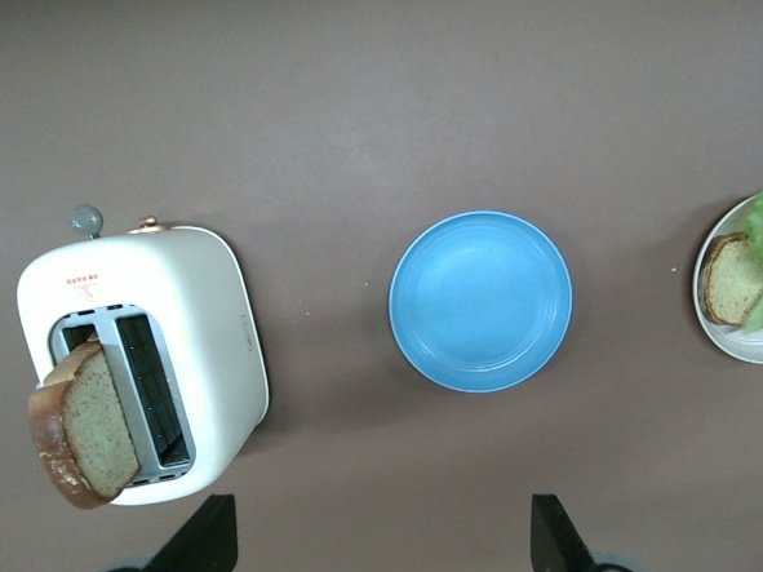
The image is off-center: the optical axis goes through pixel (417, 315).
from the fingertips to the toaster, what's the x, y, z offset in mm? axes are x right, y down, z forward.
(-188, -82, 219)
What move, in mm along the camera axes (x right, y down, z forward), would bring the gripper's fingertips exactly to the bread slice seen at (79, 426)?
(-223, 15, 178)
